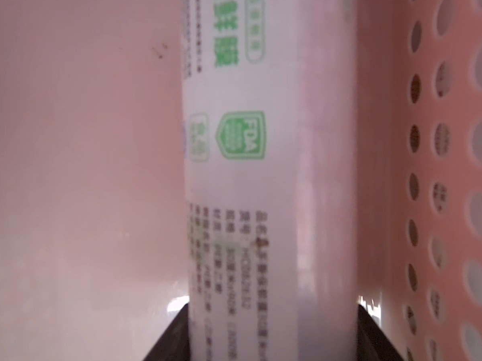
Determine the left-right offset of the white plastic wrap roll at (263, 17) from the fingertips. Reply in plain English.
Roughly 2 mm left for the white plastic wrap roll at (263, 17).
In the approach direction, what's the distance between the fingertips and the white plastic wrap roll at (263, 17)? Answer in a sentence.
It's 12 mm.
I'm the arm. In my wrist camera, how far is the white plastic wrap roll at (263, 17) above or below where I'm pointing? Tell me briefly.
89 mm up.
